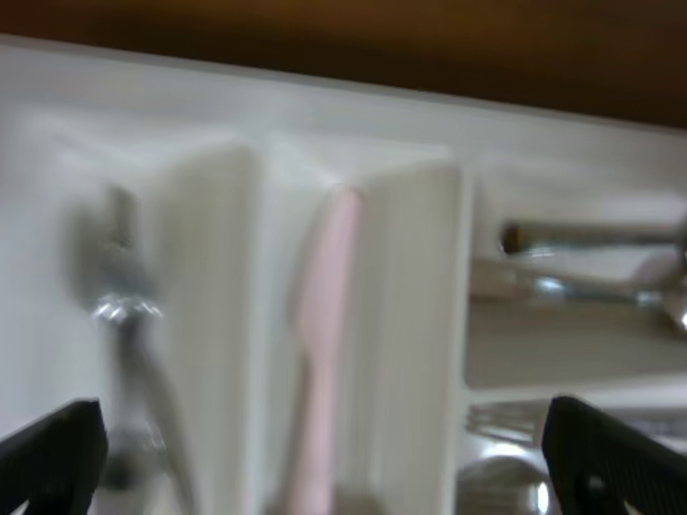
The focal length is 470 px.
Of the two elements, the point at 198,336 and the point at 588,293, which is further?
the point at 588,293

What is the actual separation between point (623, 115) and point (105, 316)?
286mm

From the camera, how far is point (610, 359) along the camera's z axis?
0.23m

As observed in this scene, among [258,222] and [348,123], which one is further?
[258,222]

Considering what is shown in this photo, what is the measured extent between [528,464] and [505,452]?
15 millimetres

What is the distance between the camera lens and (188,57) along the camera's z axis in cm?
19.3

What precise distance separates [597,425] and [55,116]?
16.3 centimetres

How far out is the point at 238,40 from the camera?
0.655 ft

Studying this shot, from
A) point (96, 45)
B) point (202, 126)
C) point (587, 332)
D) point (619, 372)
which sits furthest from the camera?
point (587, 332)

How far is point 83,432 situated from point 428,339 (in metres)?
0.14

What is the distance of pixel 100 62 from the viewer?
14.2cm

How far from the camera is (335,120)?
165 mm

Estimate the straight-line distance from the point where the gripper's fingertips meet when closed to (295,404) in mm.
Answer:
125

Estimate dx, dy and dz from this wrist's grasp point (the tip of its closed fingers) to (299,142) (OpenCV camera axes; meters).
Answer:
(-0.012, -0.075, 0.070)

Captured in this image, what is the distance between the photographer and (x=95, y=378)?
0.19 metres

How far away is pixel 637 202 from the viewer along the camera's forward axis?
0.26 metres

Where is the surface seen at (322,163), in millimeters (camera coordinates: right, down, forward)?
(-9, -39, 192)

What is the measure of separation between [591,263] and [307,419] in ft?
0.58

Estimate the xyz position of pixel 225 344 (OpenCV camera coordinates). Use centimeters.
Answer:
(-5.2, 3.8, 20.3)

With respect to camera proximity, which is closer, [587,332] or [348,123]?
[348,123]

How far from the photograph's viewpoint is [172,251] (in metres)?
0.20

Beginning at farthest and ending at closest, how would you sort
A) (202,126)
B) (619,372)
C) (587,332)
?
(587,332), (619,372), (202,126)

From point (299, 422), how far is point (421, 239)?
0.332 feet

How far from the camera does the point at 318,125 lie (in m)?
0.16

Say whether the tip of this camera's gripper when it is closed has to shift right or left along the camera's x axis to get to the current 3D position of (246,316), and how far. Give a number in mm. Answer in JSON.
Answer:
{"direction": "left", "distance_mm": 39}

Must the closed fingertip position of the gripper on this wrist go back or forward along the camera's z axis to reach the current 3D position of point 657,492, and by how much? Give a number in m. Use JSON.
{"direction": "back", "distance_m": 0.029}

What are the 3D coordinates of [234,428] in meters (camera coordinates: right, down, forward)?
(-0.049, 0.077, 0.207)
